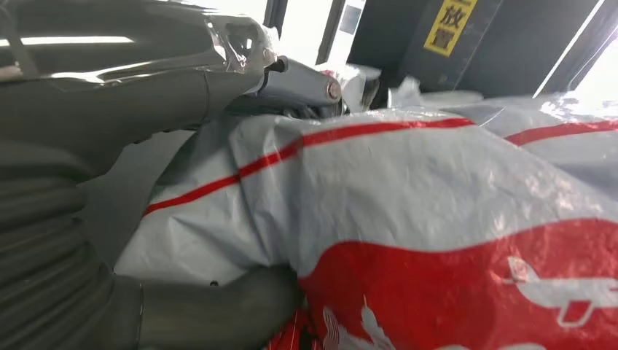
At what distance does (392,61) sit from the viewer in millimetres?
278

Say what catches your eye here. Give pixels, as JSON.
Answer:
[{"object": "package", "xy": [436, 203]}]

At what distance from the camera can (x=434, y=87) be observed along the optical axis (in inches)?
10.65
